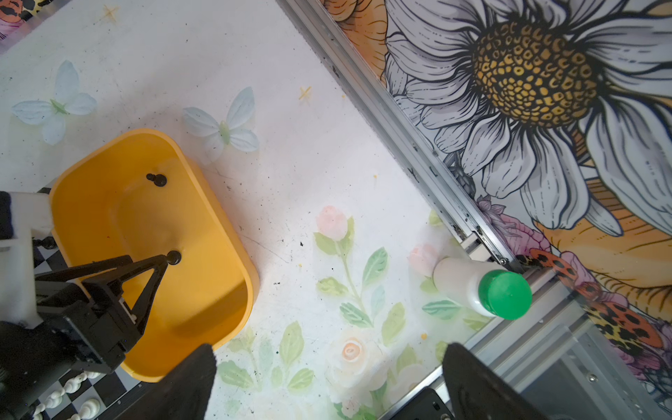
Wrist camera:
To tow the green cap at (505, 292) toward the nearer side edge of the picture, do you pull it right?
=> Yes
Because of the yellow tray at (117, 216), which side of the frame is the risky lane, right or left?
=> Left
